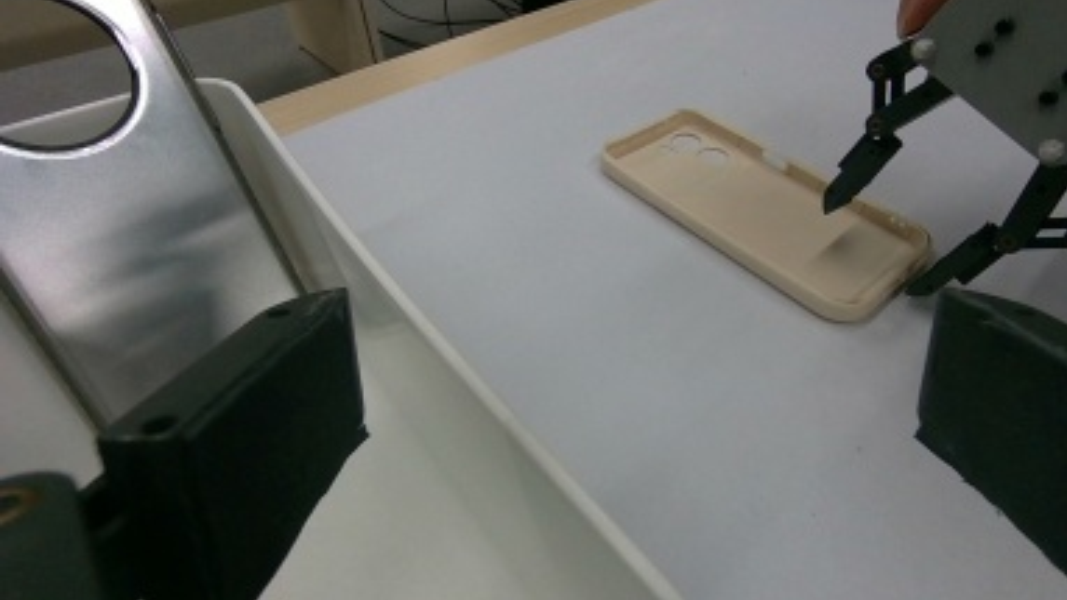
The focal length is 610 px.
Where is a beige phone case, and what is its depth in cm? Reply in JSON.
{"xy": [842, 258], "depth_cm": 29.8}
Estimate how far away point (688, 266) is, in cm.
29.2
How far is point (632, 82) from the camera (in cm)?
43.1
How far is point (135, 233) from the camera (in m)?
0.21
